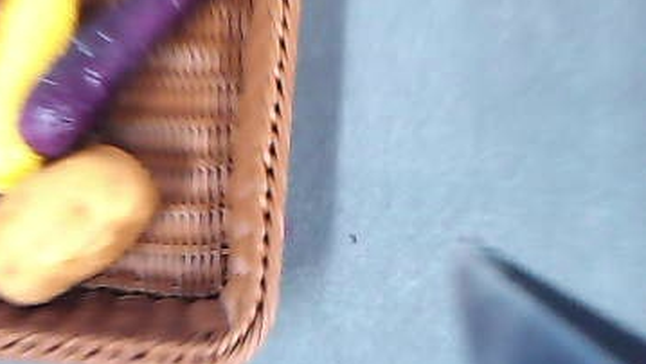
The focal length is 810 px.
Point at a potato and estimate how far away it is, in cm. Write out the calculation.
Pixel: (69, 226)
Edges: (36, 173), (93, 276)
Size in pixels = √((93 - 36)² + (276 - 173)²) = 118 px
Real size ≈ 5.4 cm
Distance = focal length · real size / size in pixels = 810 · 5.4 / 118 = 37.1 cm
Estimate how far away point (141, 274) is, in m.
0.419
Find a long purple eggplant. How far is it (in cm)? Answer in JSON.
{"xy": [117, 45], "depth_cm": 38.2}
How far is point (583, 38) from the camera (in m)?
0.420
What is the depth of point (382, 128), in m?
0.425
